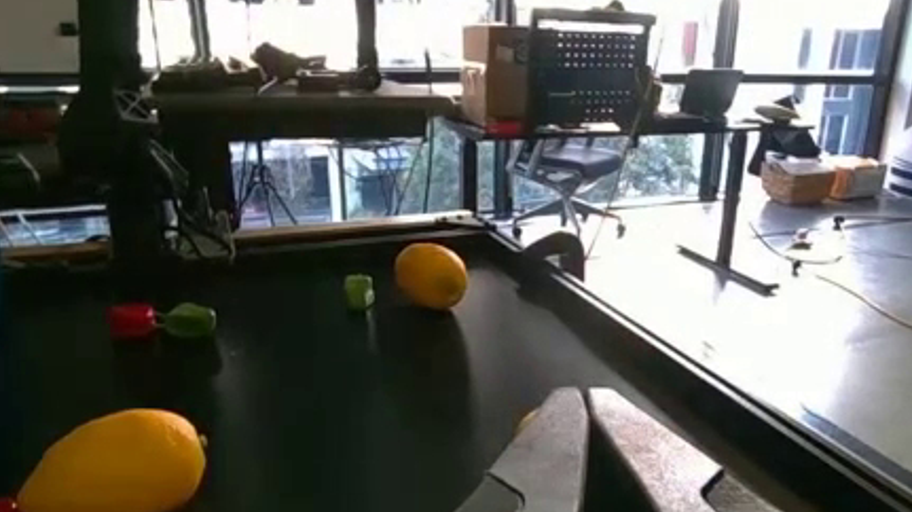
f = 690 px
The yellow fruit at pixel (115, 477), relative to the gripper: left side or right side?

Left.

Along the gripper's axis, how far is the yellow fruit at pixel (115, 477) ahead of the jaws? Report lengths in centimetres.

About 17.0 centimetres along the axis.

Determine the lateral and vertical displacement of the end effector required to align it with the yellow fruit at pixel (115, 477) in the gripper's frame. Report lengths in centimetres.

Move the gripper 20.2 centimetres to the left and 13.1 centimetres down.

